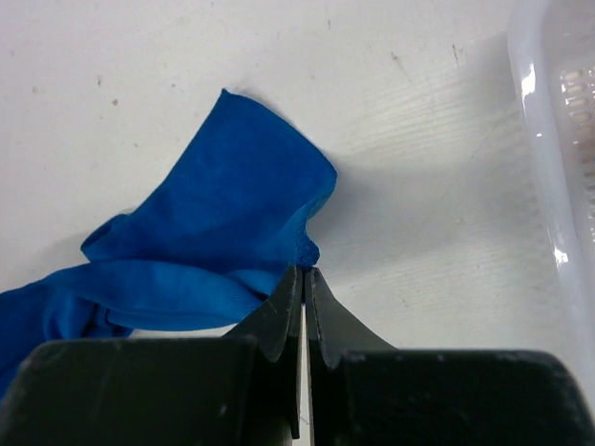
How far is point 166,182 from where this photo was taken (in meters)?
0.363

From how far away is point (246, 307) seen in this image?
30.9 cm

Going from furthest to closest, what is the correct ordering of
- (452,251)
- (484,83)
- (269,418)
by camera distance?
1. (452,251)
2. (484,83)
3. (269,418)

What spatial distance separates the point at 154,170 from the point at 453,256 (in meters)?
0.289

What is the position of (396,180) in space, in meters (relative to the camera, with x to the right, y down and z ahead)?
(0.079, -0.034, 0.298)

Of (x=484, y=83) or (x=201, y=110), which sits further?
(x=201, y=110)

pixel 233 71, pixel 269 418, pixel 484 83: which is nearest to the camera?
pixel 269 418

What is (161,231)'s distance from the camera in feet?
1.156

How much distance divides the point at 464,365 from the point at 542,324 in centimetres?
31.1

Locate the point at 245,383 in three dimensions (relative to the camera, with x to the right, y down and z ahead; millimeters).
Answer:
(-5, 15, 35)

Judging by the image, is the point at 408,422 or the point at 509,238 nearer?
the point at 408,422

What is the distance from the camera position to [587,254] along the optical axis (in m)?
0.261

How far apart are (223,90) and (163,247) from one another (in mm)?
153

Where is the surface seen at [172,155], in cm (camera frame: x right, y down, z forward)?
(-12.0, -6.5, 36.6)

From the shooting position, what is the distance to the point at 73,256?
1.440ft

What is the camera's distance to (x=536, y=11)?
0.534ft

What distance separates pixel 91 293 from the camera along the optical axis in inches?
12.51

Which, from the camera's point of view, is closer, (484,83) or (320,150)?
(484,83)

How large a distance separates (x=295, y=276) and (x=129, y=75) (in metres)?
0.328

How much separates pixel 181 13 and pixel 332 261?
10.07 inches

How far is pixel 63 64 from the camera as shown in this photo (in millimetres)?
390

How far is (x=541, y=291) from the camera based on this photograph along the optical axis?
27.7 centimetres

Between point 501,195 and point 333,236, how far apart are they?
13.5 centimetres
